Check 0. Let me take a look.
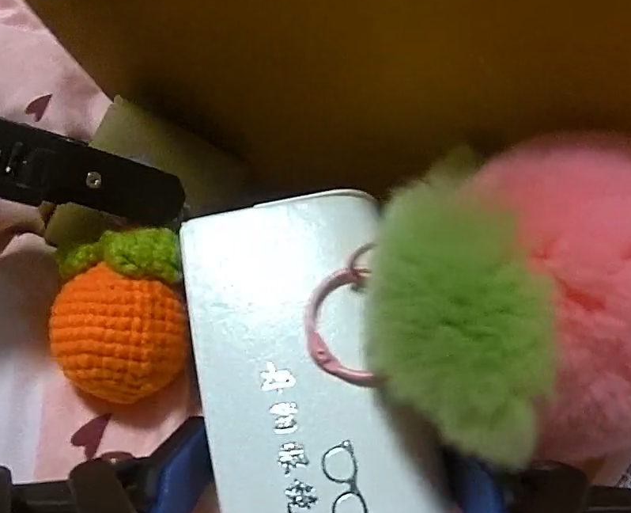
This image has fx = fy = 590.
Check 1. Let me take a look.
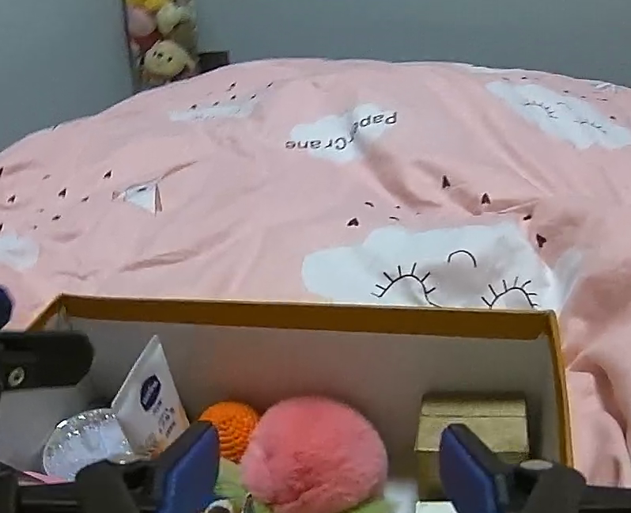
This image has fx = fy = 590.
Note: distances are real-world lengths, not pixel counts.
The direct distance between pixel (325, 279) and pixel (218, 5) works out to two thousand one millimetres.
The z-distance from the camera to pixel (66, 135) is eight hundred eighty-five millimetres.
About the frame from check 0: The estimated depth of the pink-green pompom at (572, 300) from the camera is one hundred four millimetres.
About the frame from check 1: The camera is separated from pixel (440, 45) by two thousand eight millimetres.
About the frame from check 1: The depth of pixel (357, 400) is three hundred thirty-seven millimetres.
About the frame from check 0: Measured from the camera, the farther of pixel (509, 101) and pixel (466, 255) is pixel (509, 101).
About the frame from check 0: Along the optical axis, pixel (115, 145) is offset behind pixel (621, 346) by one hundred fifteen millimetres.
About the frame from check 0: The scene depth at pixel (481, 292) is one hundred ten millimetres.
